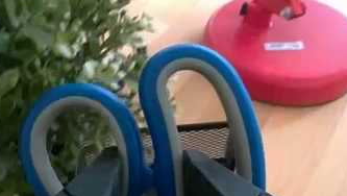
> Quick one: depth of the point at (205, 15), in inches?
16.0
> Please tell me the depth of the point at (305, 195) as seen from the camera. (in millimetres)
254
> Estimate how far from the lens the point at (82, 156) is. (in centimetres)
12.2
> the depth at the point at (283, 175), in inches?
10.4
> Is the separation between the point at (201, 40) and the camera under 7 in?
No
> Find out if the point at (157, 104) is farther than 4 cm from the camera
Yes
